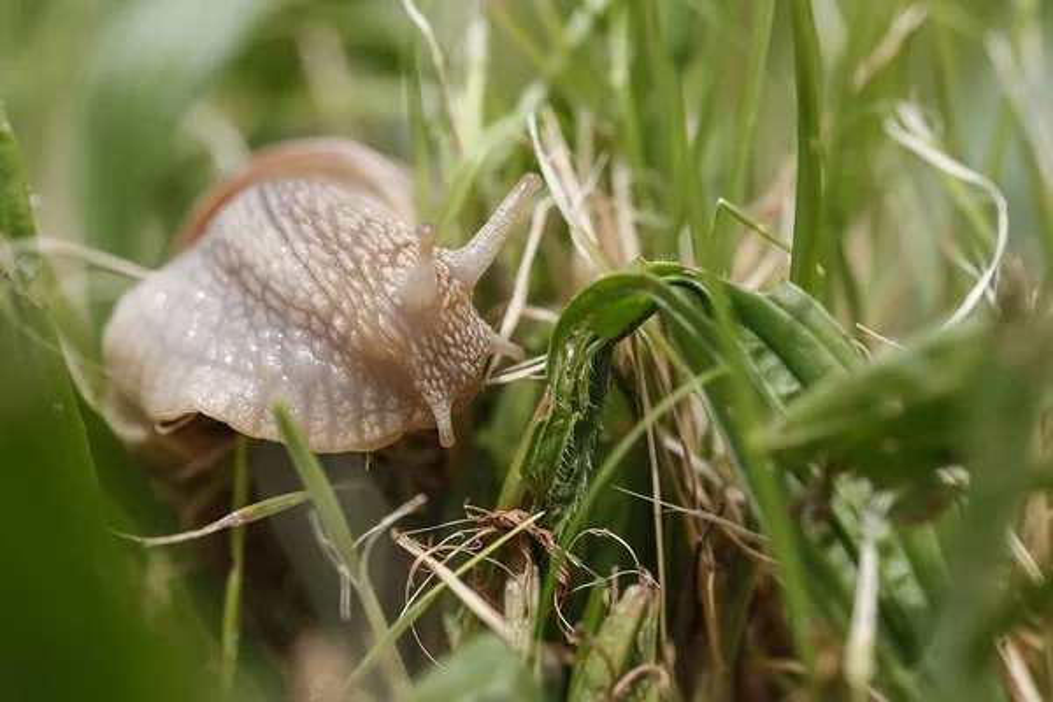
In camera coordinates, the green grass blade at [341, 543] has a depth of 0.120 meters.
